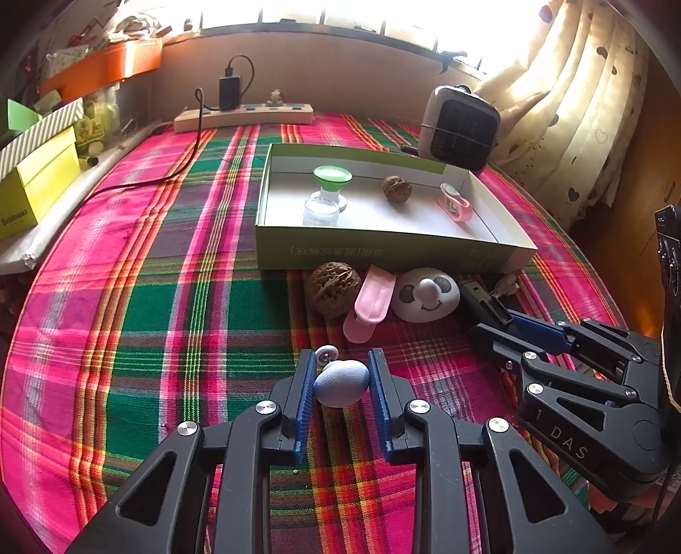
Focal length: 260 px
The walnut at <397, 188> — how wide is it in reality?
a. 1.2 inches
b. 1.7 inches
a.
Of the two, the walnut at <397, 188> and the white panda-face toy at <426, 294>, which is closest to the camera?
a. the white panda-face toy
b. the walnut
a.
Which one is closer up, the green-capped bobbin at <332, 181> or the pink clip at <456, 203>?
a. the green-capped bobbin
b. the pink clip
a.
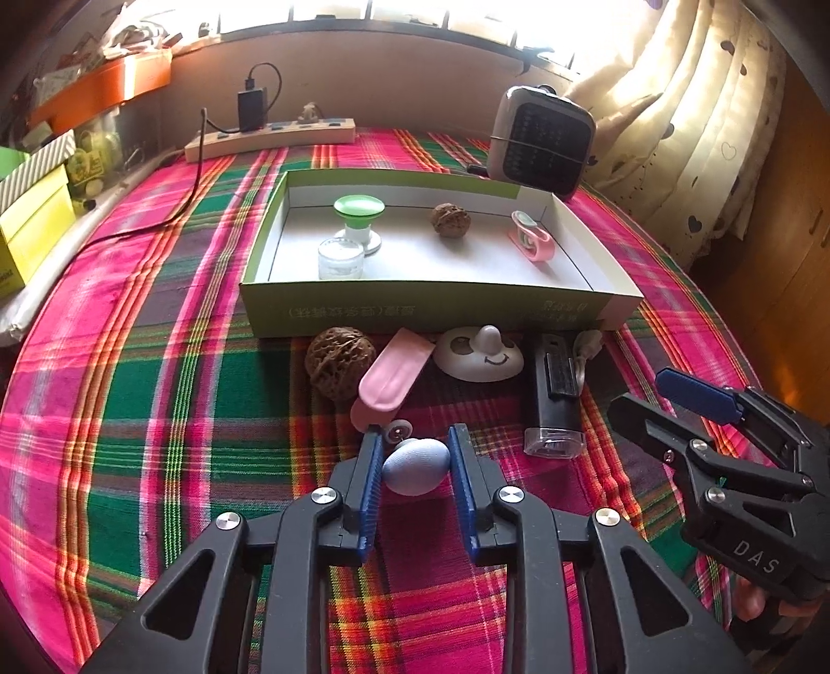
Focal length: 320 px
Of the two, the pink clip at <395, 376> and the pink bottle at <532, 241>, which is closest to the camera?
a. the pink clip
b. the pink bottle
a.
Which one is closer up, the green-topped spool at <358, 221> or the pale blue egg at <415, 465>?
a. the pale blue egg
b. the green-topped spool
a.
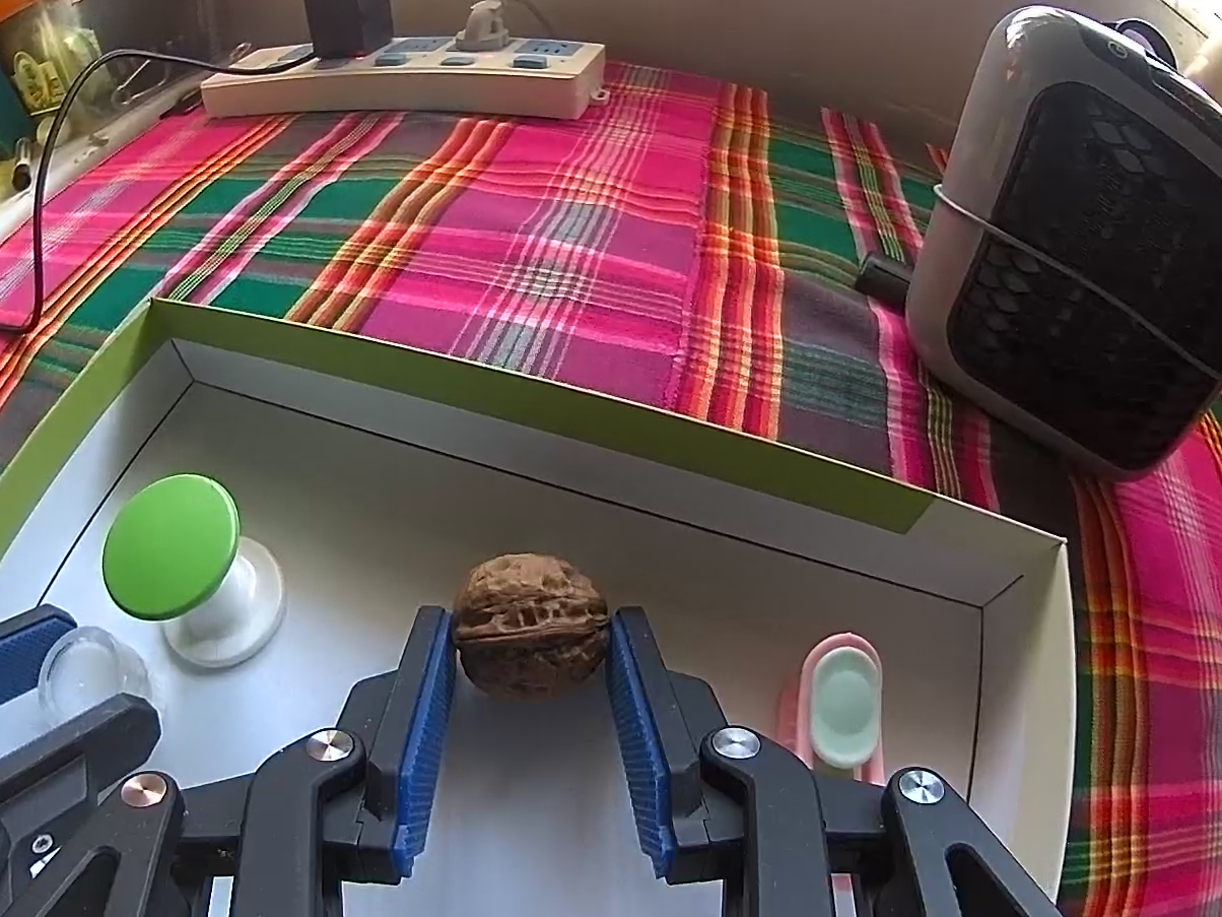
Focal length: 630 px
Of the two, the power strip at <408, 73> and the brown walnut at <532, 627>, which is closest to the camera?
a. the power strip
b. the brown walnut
b.
